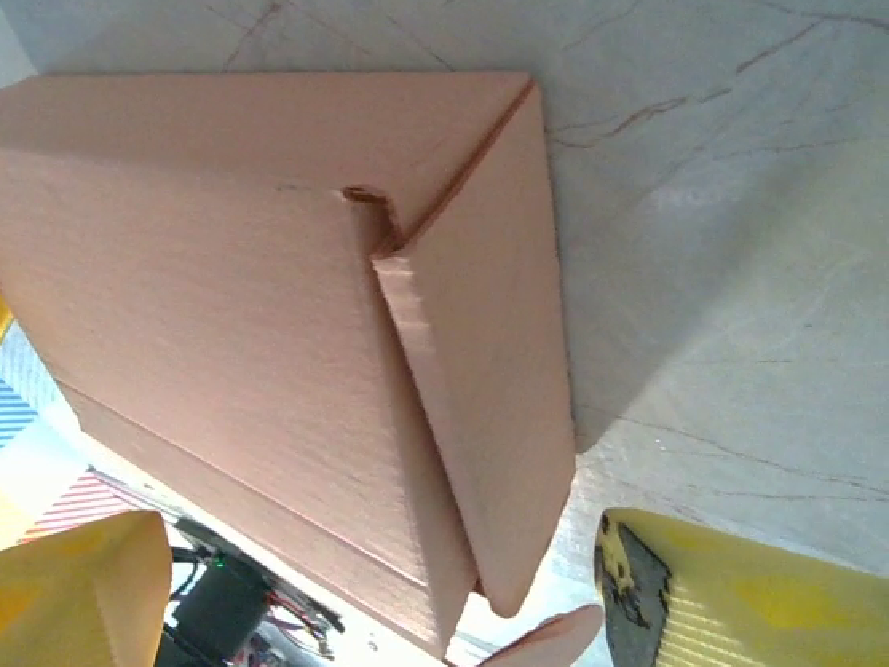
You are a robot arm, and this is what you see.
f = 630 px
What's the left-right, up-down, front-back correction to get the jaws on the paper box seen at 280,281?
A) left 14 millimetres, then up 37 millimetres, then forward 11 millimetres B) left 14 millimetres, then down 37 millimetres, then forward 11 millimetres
A)
